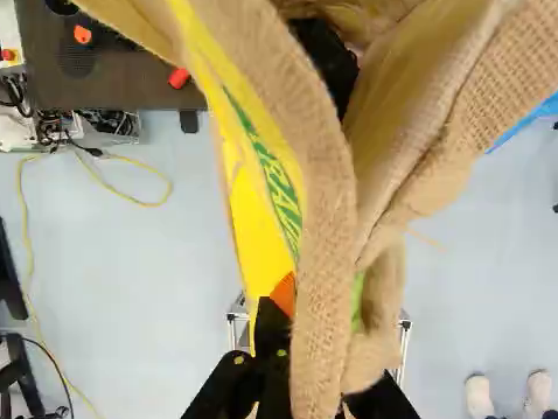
[request] So how far away from us is pixel (139, 132) in this picture? Answer in centimeters. No need to be exact.
[reply] 130 cm
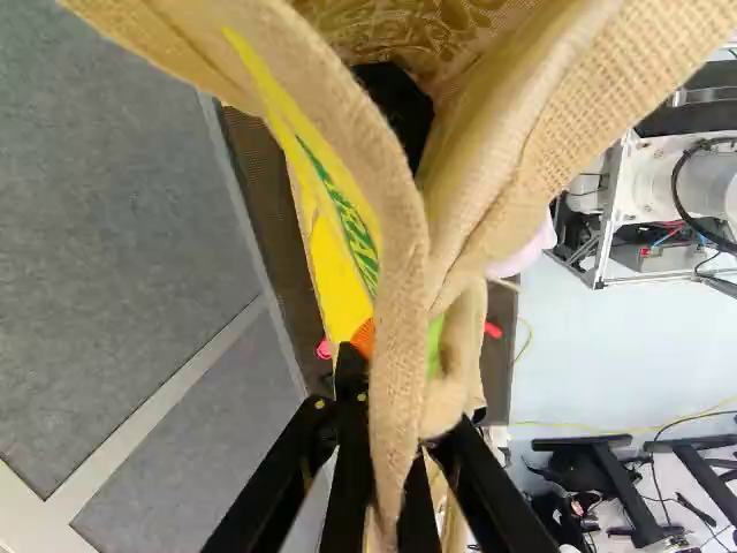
[request] So how far away from us is pixel (153, 389) in this picture? Answer in centimeters. No need to be exact.
[reply] 41 cm
